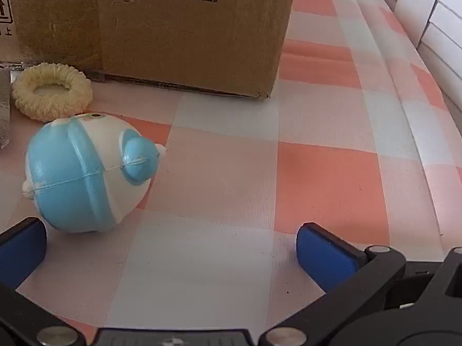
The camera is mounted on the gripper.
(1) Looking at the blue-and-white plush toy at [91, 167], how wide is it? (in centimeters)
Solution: Roughly 4.5 cm.
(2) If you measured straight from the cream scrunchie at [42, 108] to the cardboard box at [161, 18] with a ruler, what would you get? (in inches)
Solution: Roughly 2.9 in.
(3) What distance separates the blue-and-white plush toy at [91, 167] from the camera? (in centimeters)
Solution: Roughly 12.6 cm.
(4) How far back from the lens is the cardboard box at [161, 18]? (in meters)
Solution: Roughly 0.188 m.
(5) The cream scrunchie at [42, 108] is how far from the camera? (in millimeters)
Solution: Roughly 189 mm.
